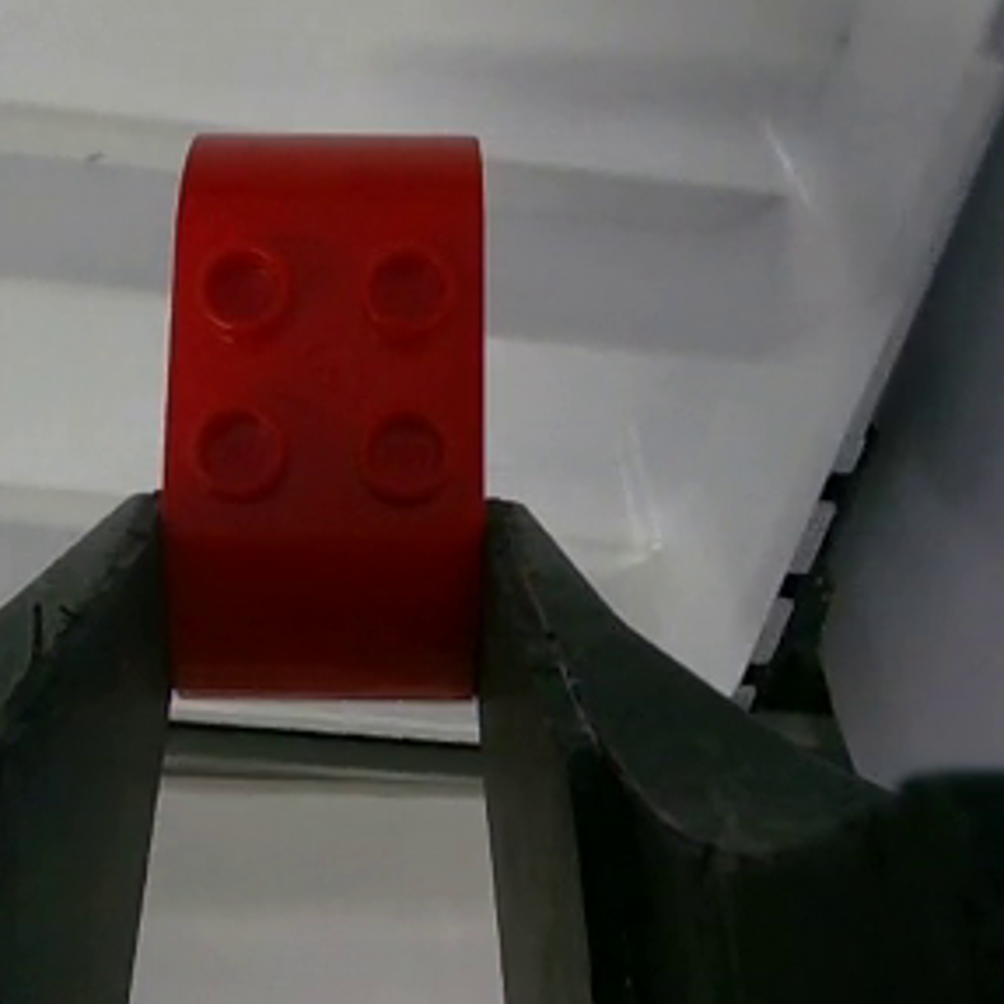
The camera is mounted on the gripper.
Prompt: How long is the red lego, as best you can tell? Answer in m. Tell me briefly.
Response: Maybe 0.057 metres.

Prompt: How far should the jaws open to grab the red lego? Answer in m. Tell me briefly.
Response: Looks like 0.030 metres.

Prompt: Give me the depth of the red lego. Answer in m. Tell me briefly.
Response: Close to 0.136 metres.

